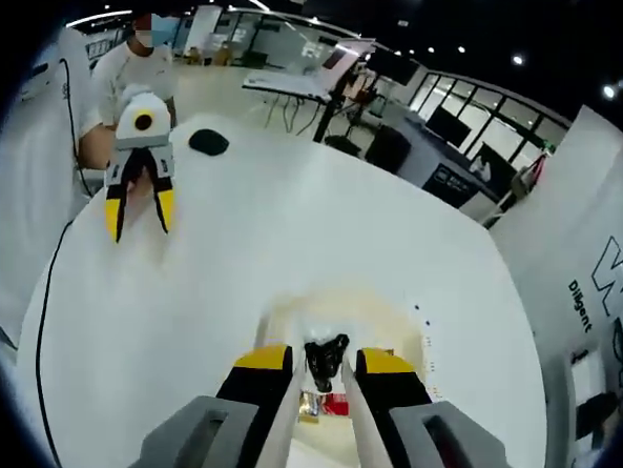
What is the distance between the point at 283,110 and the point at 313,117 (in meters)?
0.513

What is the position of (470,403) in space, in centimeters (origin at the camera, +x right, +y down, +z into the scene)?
(26.5, 28.0, 21.7)

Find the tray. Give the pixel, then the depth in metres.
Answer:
(385, 326), 0.265 metres

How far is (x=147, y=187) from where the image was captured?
0.244 m

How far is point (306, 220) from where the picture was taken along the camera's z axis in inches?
14.66

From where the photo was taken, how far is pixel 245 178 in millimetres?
396

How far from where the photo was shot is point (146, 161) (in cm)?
22.3

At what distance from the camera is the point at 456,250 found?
511 millimetres

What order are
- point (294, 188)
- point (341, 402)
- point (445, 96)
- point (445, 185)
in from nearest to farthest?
point (341, 402) < point (294, 188) < point (445, 185) < point (445, 96)

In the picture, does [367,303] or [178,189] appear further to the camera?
[178,189]

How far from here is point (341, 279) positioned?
1.031ft

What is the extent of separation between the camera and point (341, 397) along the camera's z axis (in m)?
0.180

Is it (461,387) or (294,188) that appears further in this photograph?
(294,188)

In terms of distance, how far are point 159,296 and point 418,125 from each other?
313.5cm

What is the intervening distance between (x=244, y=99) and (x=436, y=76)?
15.634 ft

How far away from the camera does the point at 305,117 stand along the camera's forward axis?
321.0 cm

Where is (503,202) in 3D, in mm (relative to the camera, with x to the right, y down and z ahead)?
(2161, -406, 1805)

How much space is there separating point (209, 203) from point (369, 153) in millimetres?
2775
